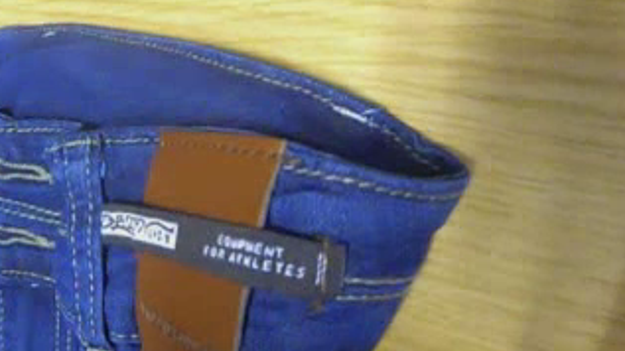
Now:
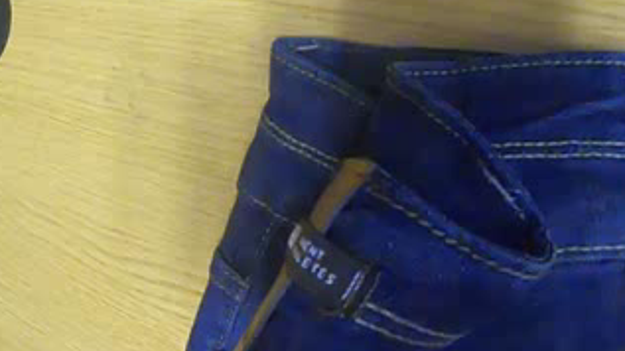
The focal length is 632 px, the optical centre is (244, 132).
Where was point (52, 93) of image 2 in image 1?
out of view
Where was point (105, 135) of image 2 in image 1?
out of view
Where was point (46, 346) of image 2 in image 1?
out of view
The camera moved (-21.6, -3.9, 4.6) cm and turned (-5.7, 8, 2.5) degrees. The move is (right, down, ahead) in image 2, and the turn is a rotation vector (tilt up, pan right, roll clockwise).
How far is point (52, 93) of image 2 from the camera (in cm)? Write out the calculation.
Same point in image 1: out of view, so can't triangulate
Depth by eye ≈ 27.5 cm
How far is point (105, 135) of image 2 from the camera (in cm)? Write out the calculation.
Same point in image 1: out of view, so can't triangulate
Depth by eye ≈ 25.9 cm
